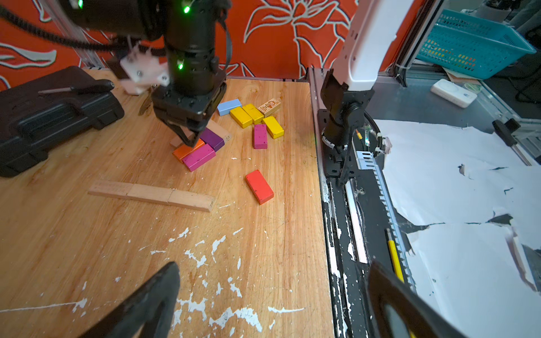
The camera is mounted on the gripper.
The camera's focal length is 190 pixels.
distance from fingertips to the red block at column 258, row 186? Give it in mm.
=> Something like 265 mm.
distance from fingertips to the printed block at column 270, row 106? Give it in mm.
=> Something like 443 mm.
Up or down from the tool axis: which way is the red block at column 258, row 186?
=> It's down in the gripper's frame.
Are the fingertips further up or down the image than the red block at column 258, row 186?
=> The fingertips are further down in the image.
